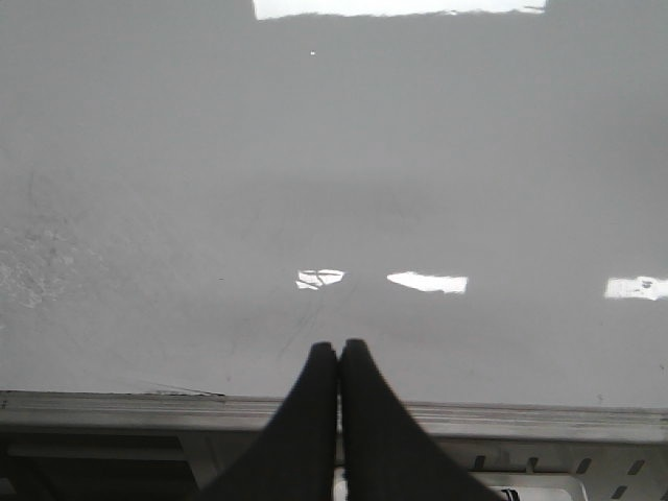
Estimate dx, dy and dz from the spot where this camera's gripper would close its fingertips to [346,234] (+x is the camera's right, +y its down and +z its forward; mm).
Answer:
(4, -35, 181)

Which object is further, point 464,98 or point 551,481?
point 551,481

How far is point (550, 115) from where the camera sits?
0.950 ft

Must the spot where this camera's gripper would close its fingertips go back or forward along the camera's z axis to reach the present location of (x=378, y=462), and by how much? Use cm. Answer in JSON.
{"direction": "back", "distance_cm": 4.9}

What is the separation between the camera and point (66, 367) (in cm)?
30.9

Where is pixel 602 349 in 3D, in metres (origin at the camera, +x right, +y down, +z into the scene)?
(0.148, 0.061, 0.289)

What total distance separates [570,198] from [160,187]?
237mm

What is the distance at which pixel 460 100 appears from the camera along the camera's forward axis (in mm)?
293

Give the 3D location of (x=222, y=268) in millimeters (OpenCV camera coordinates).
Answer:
(-68, 17, 303)

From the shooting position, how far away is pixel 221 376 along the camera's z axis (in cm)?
30.3

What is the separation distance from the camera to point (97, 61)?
304 mm

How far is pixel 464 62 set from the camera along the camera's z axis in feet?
0.96

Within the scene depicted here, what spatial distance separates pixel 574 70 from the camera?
0.946 ft

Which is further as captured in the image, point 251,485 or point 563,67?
point 563,67

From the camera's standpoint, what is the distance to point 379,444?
0.07 meters

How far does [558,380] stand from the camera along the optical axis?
29.1 cm

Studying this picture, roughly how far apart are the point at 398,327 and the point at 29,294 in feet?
0.73

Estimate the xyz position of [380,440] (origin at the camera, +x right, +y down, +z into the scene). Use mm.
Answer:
(6, 29, 74)

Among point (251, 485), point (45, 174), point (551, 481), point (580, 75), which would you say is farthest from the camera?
point (551, 481)

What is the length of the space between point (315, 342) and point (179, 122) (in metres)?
0.15

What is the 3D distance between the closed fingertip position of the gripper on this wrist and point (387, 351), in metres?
0.18

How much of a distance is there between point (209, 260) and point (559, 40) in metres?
0.24

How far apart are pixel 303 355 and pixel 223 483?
0.787ft

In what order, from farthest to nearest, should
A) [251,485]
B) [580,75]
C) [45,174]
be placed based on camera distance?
1. [45,174]
2. [580,75]
3. [251,485]

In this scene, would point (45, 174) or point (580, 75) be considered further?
point (45, 174)

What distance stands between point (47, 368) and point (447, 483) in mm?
314

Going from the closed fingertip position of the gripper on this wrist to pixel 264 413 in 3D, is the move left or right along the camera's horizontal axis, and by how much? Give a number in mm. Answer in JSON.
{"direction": "left", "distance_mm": 44}
